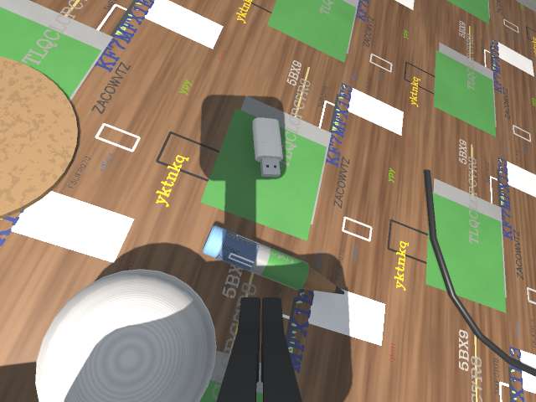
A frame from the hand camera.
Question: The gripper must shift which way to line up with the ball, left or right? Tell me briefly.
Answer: left

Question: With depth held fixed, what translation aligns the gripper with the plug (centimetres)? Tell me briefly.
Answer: Slide 0 cm right and 6 cm up.

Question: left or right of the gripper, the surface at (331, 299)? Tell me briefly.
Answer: Should be right.

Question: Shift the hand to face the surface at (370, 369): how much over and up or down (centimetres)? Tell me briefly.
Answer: The offset is 7 cm right and 7 cm down.

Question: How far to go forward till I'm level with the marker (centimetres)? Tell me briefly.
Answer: Around 4 cm to go.

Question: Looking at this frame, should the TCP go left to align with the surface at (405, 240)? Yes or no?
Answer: No

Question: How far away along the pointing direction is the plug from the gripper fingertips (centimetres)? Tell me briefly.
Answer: 9 cm in the pointing direction.

